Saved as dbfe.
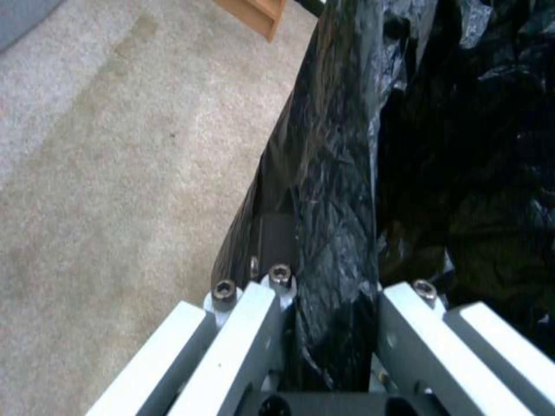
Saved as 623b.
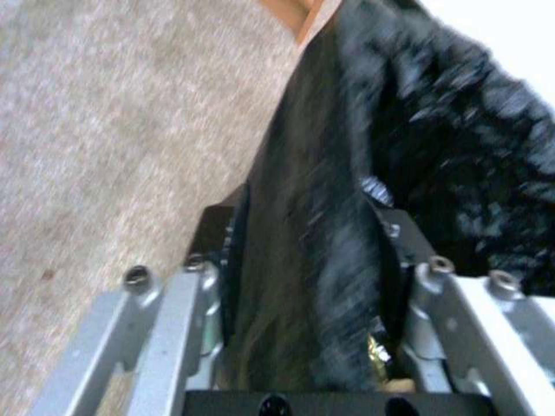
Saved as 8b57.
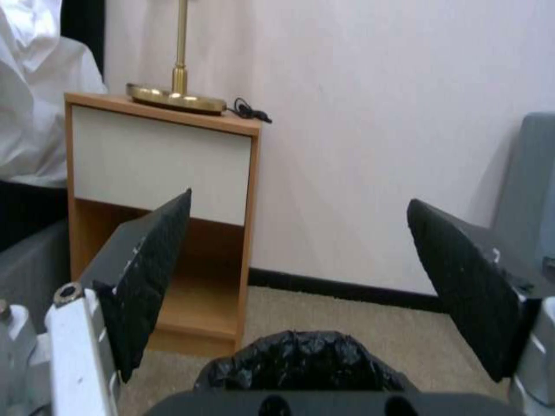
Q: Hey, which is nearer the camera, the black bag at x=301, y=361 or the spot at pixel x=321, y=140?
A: the black bag at x=301, y=361
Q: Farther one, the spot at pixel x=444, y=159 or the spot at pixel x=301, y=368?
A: the spot at pixel x=444, y=159
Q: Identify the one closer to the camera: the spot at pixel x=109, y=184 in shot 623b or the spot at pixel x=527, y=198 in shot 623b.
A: the spot at pixel x=527, y=198 in shot 623b
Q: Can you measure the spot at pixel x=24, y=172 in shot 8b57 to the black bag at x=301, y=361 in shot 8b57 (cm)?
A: 59.7 centimeters
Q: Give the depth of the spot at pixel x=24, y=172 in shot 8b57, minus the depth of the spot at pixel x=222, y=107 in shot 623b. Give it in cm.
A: 13.9 centimeters
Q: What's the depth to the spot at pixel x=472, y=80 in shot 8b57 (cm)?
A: 90.0 centimeters
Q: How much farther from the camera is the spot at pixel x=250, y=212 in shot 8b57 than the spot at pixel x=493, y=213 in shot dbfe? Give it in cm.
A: 42.1 centimeters
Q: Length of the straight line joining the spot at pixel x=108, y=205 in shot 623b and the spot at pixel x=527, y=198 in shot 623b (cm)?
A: 38.5 centimeters
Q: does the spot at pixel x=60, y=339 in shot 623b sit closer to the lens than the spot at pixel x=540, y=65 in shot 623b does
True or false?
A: true
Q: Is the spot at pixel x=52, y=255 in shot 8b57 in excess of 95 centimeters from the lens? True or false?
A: false
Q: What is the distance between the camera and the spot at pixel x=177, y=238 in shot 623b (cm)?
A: 33.4 centimeters
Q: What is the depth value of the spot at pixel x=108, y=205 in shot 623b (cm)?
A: 31.1 centimeters
